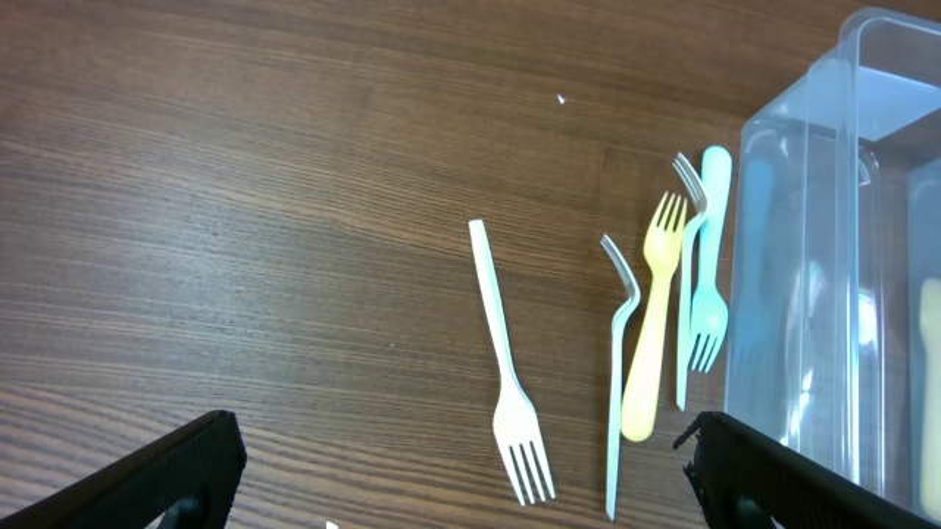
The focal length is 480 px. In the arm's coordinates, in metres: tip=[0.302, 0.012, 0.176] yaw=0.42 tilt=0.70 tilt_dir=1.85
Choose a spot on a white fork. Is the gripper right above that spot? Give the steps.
White fork: at (518, 434)
Spot straight below the gripper: (428, 398)
Gap right in the image ≈ 0.053 m
Gap up in the image ≈ -0.019 m
Image right, in the arm's axes = (cos(yaw), sin(yaw)) = (cos(0.42), sin(0.42)) = (0.913, 0.408)
Image up, in the arm's axes = (-sin(yaw), cos(yaw)) = (-0.408, 0.913)
Move = gap right × image right + gap up × image up = 0.053 × (0.913, 0.408) + (-0.019) × (-0.408, 0.913) = (0.056, 0.004) m
Target = tip + move = (0.302, 0.012) + (0.056, 0.004) = (0.358, 0.016) m
Distance to move = √(0.056² + 0.004²) = 0.056 m
Lined up (within 0.02 m)? 0.056 ≥ 0.02, so no
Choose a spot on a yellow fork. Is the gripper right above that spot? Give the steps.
Yellow fork: at (665, 232)
Spot straight below the gripper: (428, 398)
Gap right in the image ≈ 0.153 m
Gap up in the image ≈ 0.108 m
Image right, in the arm's axes = (cos(yaw), sin(yaw)) = (cos(0.42), sin(0.42)) = (0.913, 0.408)
Image up, in the arm's axes = (-sin(yaw), cos(yaw)) = (-0.408, 0.913)
Move = gap right × image right + gap up × image up = 0.153 × (0.913, 0.408) + 0.108 × (-0.408, 0.913) = (0.096, 0.161) m
Target = tip + move = (0.302, 0.012) + (0.096, 0.161) = (0.398, 0.173) m
Distance to move = √(0.096² + 0.161²) = 0.187 m
Lined up (within 0.02 m)? 0.187 ≥ 0.02, so no
